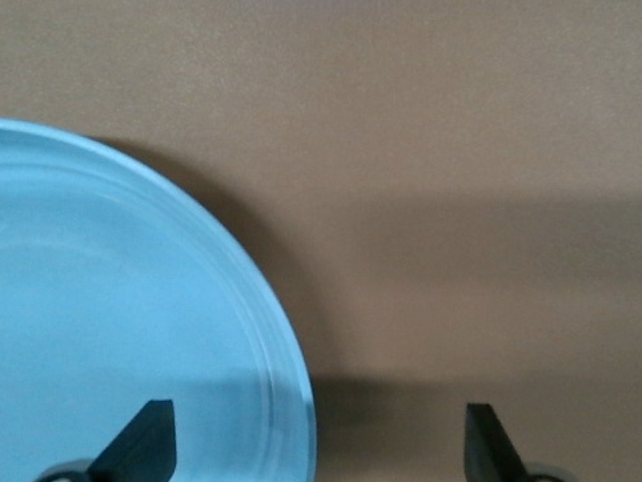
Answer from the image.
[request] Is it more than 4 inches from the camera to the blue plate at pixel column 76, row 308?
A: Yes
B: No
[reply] A
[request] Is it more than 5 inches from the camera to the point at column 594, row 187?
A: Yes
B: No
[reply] A
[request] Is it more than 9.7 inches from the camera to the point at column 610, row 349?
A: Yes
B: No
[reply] B
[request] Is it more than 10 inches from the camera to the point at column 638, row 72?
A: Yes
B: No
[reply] B
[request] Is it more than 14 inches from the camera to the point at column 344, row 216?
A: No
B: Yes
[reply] A
